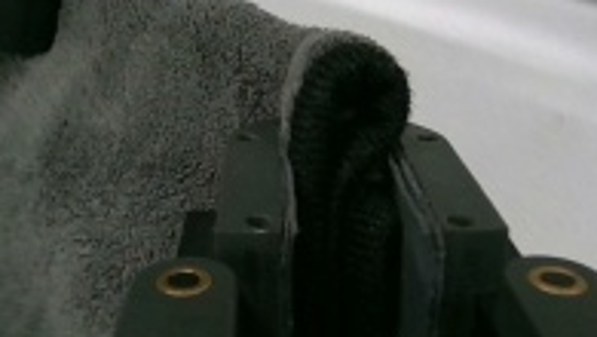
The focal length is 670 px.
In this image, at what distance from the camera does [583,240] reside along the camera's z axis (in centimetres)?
14.2

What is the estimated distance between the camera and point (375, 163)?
0.309 feet

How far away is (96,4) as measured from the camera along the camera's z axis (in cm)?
16.6

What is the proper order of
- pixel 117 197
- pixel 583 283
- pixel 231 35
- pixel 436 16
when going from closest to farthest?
1. pixel 583 283
2. pixel 231 35
3. pixel 117 197
4. pixel 436 16

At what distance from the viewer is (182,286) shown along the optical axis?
0.07 metres

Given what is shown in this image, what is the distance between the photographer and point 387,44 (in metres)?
0.18

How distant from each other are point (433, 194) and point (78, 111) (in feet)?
0.37

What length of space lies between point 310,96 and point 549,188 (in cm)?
8.1

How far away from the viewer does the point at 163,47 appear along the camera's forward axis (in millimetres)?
147

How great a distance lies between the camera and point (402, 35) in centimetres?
18.4

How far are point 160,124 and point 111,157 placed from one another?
0.02 meters

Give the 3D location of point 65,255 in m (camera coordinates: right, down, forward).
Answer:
(-0.058, 0.022, 0.166)

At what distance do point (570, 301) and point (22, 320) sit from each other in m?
0.15

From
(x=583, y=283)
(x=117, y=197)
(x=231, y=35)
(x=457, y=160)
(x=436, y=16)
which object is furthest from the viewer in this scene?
(x=436, y=16)

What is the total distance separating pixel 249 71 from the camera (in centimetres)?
11.8

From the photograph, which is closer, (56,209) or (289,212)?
(289,212)

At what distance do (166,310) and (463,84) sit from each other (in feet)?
0.41

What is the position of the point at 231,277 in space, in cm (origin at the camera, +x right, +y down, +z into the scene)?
(-0.7, 1.1, 6.9)

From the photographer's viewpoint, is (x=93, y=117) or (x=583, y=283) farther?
(x=93, y=117)

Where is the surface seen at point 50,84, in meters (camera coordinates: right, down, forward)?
(-0.066, -0.022, 0.173)

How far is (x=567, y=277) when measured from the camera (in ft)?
0.24

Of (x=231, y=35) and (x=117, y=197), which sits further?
(x=117, y=197)

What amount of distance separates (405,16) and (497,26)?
0.03m
